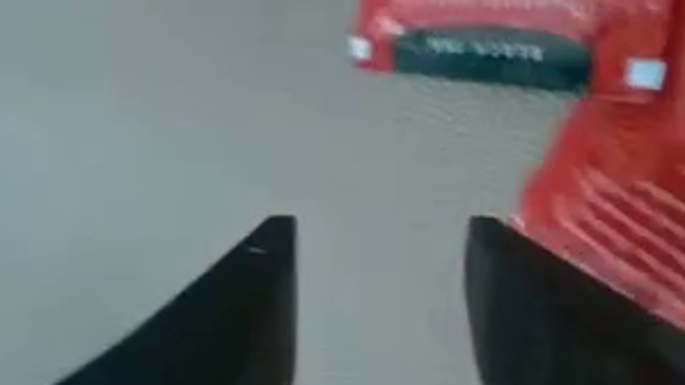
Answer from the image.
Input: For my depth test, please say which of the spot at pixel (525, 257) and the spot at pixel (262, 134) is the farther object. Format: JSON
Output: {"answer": "spot at pixel (262, 134)"}
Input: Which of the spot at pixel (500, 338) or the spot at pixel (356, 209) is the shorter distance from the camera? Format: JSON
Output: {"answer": "spot at pixel (500, 338)"}
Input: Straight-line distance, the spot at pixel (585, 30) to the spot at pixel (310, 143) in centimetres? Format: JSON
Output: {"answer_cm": 6.8}
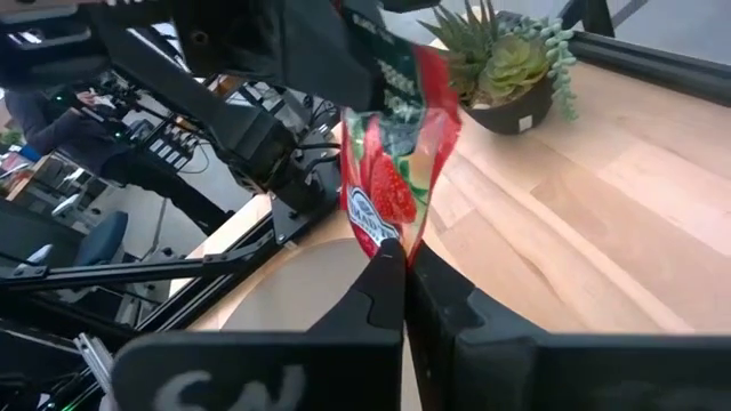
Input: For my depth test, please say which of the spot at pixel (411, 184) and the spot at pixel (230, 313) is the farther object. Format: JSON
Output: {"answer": "spot at pixel (230, 313)"}
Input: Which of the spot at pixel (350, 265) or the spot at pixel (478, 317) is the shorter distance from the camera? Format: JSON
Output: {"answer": "spot at pixel (478, 317)"}
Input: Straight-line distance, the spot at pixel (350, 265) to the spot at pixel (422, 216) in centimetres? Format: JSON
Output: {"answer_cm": 35.0}
